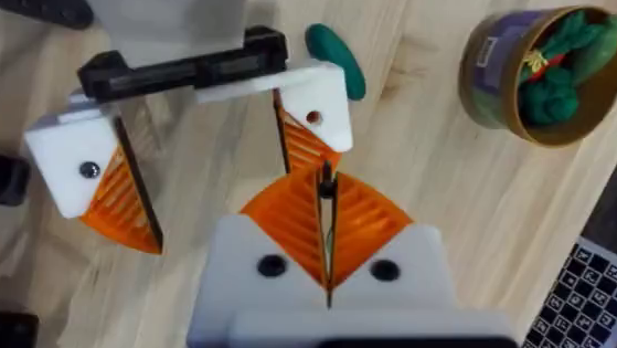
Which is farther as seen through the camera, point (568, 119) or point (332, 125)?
point (568, 119)

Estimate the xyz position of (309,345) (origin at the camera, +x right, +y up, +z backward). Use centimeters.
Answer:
(0.0, -4.5, -10.6)

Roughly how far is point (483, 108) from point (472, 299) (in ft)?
1.026

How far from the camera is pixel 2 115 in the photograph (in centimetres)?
35.8

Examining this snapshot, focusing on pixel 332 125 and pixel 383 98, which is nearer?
pixel 332 125

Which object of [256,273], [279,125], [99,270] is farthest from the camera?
[99,270]

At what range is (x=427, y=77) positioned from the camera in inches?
17.89

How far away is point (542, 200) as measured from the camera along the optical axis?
57.4 centimetres

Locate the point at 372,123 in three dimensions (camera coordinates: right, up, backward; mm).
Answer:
(73, 58, -455)

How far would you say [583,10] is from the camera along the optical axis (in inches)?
14.64

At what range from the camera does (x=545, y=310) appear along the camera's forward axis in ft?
5.000

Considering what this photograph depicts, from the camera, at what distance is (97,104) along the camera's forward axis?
0.716 ft

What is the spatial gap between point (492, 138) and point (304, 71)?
1.239 ft

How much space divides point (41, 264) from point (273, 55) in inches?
14.08

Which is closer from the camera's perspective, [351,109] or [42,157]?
[42,157]

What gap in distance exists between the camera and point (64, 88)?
0.364 meters

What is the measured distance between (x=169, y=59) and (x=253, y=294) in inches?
4.68

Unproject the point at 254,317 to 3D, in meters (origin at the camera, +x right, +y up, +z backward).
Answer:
(-0.015, -0.041, -0.116)

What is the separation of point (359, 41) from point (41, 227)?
1.206ft

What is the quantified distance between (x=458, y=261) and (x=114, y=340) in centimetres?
44.8

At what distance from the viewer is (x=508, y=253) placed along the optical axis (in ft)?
1.942

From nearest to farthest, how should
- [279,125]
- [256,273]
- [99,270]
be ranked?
[256,273], [279,125], [99,270]

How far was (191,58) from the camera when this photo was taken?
0.646 ft
